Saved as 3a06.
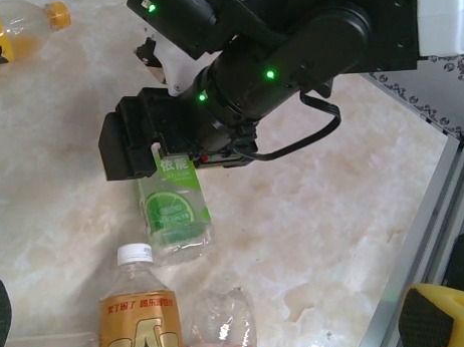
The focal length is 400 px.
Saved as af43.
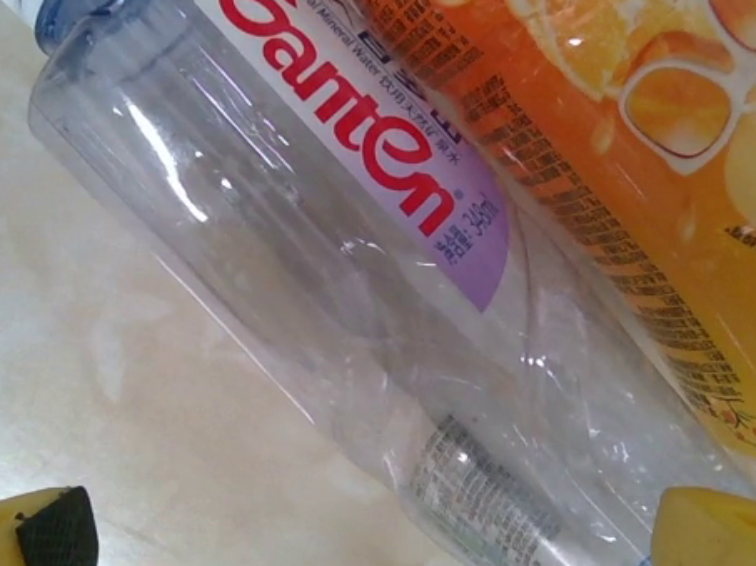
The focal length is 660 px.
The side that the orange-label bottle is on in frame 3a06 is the left.
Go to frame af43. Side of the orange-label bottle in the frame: right.
